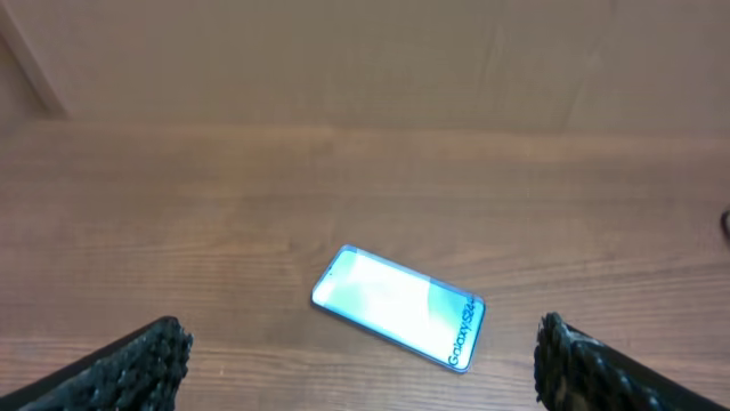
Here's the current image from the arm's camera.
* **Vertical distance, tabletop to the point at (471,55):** 4.5 in
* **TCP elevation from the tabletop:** 9.1 in
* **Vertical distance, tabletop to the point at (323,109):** 1.0 in
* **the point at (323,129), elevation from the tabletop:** 0.0 in
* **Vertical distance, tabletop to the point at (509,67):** 3.9 in
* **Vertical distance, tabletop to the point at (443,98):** 1.9 in
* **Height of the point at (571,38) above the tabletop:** 5.5 in
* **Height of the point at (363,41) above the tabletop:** 5.2 in
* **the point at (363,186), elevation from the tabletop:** 0.0 in
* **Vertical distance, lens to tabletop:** 12.7 in
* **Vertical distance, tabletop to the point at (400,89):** 2.4 in
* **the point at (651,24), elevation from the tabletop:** 6.3 in
